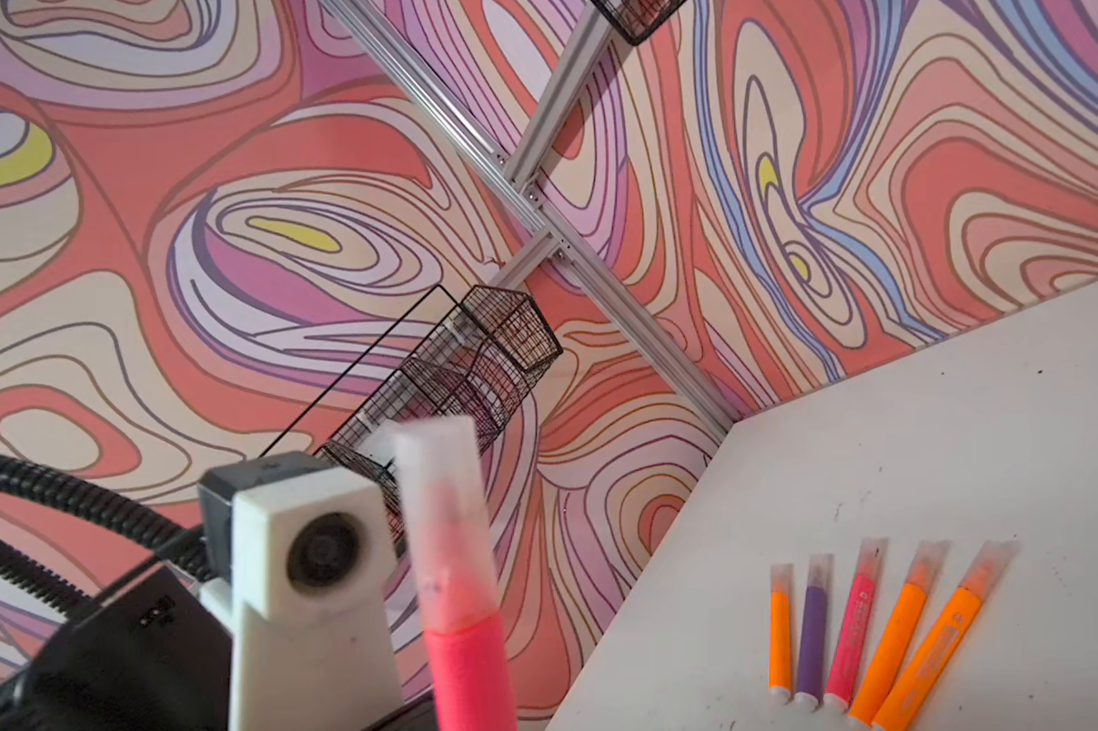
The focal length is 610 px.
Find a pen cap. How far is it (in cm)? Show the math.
Pixel: (446, 517)
Opposite edges: (429, 418), (464, 629)
Size in pixels = √((464 - 429)² + (629 - 418)²) = 214 px
Actual size ≈ 3.8 cm
Depth = focal length · actual size / size in pixels = 610 · 3.8 / 214 = 10.8 cm
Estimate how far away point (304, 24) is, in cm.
79.5
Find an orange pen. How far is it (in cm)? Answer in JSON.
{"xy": [962, 608], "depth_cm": 36.4}
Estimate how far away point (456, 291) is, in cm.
81.8
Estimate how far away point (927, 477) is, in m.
0.486
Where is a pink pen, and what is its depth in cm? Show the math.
Pixel: (434, 445)
Opposite edges: (434, 700), (510, 688)
Size in pixels = √((510 - 434)² + (700 - 688)²) = 77 px
Actual size ≈ 1.5 cm
Depth = focal length · actual size / size in pixels = 610 · 1.5 / 77 = 11.9 cm
